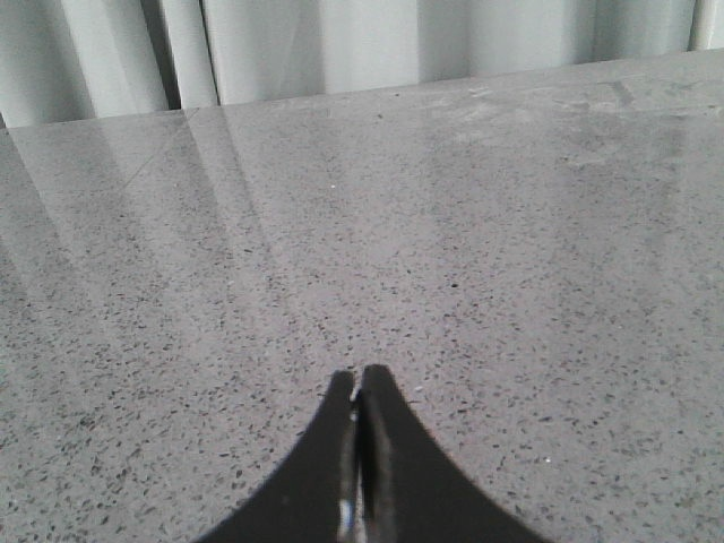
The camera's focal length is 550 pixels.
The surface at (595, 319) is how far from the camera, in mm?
Maybe 244 mm.
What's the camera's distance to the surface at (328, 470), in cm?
It's roughly 7.7 cm from the lens.
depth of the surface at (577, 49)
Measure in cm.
Depth: 61.8 cm.
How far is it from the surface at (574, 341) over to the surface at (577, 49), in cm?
Roughly 48.9 cm.
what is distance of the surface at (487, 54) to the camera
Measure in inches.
Close to 24.6 in.
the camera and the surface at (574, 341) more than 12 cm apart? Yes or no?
yes
